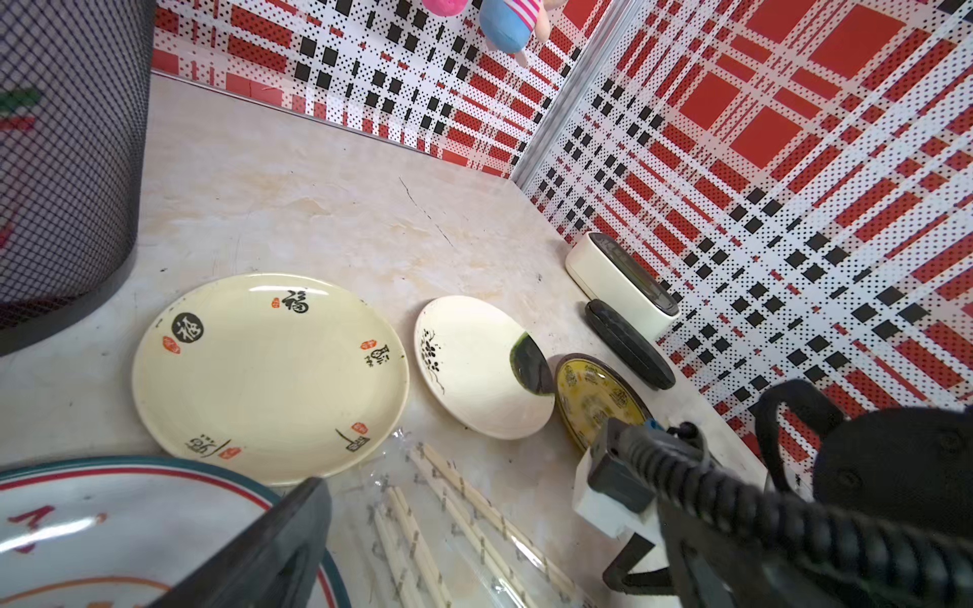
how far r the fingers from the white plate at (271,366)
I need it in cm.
Approximately 19.5 centimetres.

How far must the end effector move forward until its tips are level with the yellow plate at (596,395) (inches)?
Still 9.7 inches.

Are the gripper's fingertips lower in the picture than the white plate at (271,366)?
Yes.

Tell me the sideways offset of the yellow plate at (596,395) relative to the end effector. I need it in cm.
Around 12.2 centimetres right.

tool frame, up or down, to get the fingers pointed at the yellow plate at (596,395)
It's down in the gripper's frame.

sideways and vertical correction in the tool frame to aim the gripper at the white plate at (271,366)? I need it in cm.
It's 14.5 centimetres left and 5.0 centimetres down.

